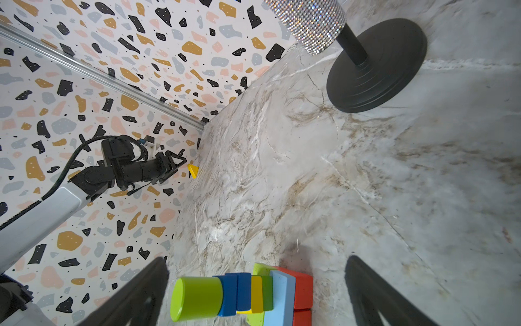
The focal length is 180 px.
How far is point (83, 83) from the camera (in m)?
0.68
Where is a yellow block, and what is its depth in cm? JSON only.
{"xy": [257, 308], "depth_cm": 18.1}
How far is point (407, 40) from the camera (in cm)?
19.8
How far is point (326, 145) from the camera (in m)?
0.26
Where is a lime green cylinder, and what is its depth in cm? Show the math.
Position in the image: (198, 292)
Opposite edges: (171, 299), (222, 299)
Size in pixels = 222 − 171 = 51 px
Actual size ≈ 4.4 cm
Distance = focal length × actual size / size in pixels = 180 × 4.4 / 51 = 15.5 cm
